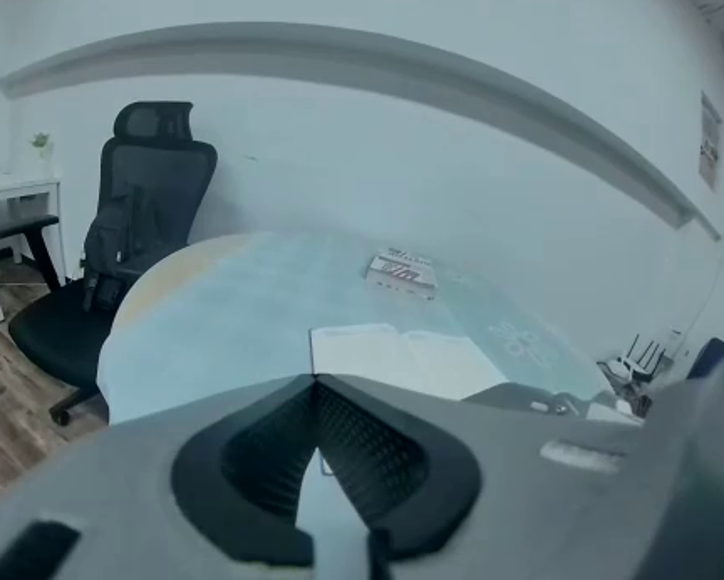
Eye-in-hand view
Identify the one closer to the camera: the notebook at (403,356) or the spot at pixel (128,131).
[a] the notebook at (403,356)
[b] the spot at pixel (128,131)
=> a
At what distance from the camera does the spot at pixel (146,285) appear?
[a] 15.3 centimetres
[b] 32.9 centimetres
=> b
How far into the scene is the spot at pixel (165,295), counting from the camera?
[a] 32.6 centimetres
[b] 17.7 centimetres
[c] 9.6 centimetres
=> a
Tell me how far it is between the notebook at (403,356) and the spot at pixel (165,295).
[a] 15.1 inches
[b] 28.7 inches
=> a
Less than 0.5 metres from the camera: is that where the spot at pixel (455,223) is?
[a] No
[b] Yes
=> a
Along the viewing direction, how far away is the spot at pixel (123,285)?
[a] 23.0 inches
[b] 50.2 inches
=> a
